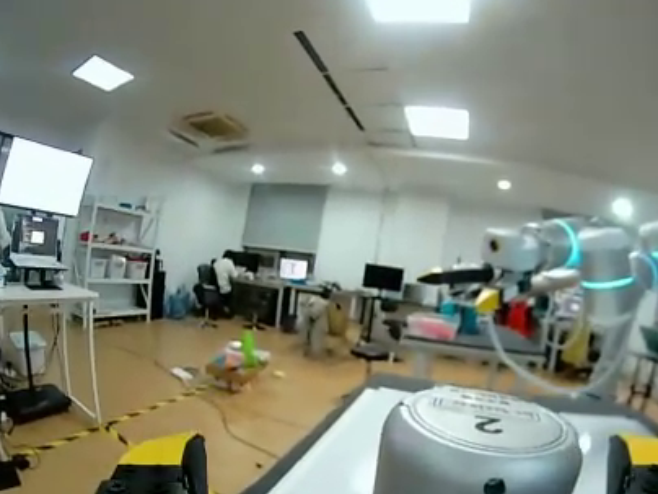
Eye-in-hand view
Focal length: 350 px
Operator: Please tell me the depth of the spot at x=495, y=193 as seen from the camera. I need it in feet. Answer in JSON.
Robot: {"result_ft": 14.8}
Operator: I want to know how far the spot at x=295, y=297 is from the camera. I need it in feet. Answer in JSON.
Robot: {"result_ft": 16.8}
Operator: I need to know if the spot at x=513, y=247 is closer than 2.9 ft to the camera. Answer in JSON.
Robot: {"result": true}
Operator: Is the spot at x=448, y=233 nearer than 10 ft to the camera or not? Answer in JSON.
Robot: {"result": false}
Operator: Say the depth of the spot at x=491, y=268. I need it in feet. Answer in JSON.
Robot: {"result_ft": 1.8}
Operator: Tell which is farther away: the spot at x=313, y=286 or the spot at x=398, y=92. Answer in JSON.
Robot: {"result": "spot at x=313, y=286"}
